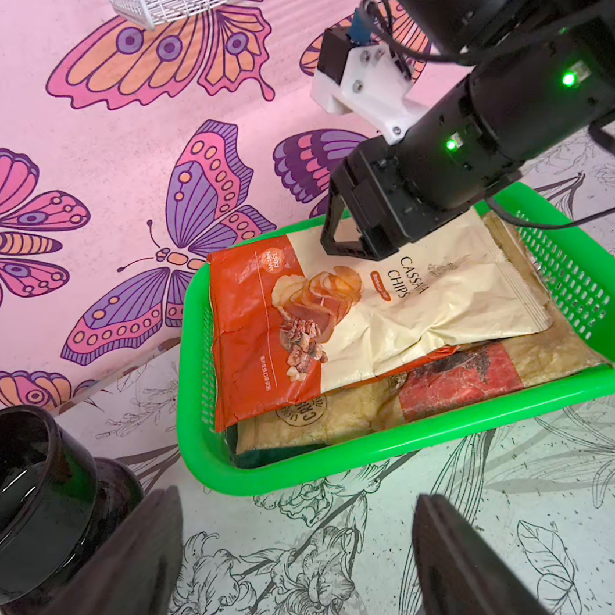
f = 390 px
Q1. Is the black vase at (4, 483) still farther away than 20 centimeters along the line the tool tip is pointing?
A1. nope

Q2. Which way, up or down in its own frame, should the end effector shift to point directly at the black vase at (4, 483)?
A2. The gripper should go down.

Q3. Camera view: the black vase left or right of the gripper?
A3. Left, judging by the image.

